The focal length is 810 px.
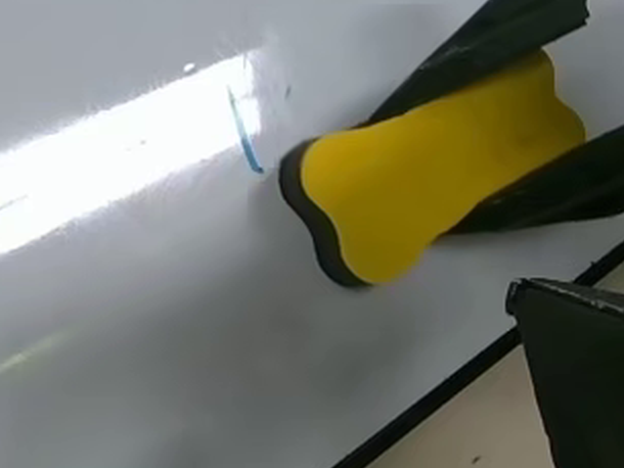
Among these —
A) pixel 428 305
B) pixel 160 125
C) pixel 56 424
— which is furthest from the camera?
pixel 428 305

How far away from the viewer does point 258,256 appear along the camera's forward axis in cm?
18.4

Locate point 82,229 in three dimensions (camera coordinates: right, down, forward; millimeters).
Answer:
(-48, -1, 164)

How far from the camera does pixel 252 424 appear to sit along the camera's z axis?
0.574 ft

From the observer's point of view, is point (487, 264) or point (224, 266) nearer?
point (224, 266)

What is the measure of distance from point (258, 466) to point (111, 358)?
4.0 cm

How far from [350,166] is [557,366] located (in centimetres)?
8.2

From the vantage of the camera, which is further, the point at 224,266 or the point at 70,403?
the point at 224,266

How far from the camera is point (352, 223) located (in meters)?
0.175

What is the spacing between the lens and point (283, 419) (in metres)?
0.179

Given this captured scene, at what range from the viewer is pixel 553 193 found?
17.9cm

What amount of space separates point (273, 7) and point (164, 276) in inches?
2.95

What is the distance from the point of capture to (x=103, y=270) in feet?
0.539

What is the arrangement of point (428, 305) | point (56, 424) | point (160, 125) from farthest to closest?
point (428, 305), point (160, 125), point (56, 424)

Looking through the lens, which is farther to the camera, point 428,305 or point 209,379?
point 428,305

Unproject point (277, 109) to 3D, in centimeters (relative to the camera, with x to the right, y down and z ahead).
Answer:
(-0.9, -3.0, 19.5)

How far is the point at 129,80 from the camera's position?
0.176 meters

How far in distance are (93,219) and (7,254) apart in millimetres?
20

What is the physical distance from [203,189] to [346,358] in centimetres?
5.1

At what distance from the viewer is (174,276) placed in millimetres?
172

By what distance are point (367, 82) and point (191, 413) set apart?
0.314 ft

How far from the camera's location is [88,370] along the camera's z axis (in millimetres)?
158

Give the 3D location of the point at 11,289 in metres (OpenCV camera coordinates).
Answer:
(-0.059, 0.011, 0.153)
